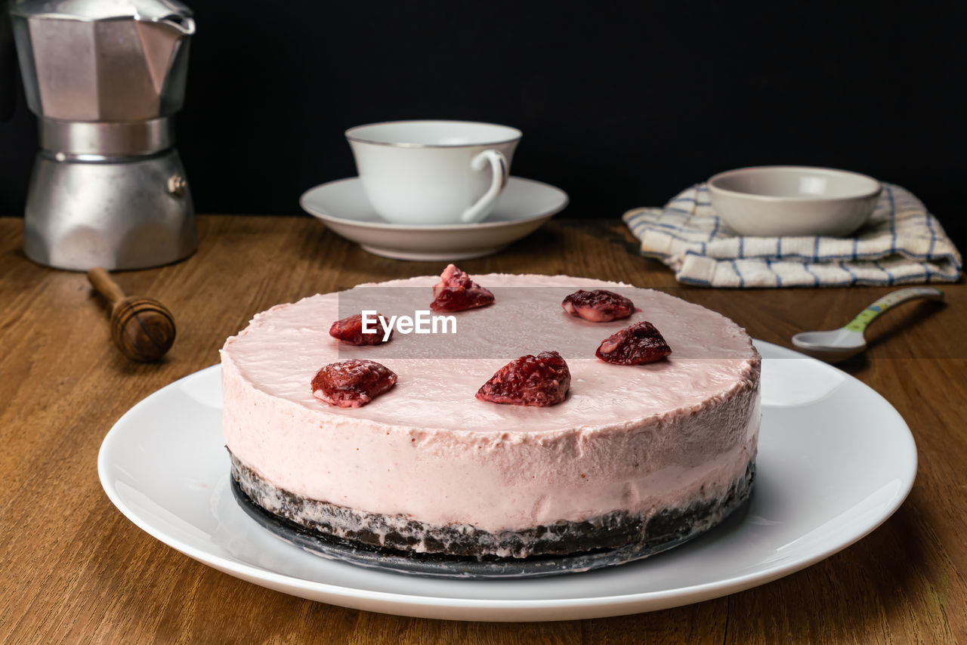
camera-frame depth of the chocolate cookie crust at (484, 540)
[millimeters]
496 millimeters.
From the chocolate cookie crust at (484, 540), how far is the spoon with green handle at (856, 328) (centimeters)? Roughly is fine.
29 centimeters.
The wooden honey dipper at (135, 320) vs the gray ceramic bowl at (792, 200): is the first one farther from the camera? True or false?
False.
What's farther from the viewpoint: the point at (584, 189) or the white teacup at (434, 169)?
The point at (584, 189).
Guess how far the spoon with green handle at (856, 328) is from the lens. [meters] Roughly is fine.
0.71 meters.
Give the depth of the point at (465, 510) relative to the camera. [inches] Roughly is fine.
19 inches.
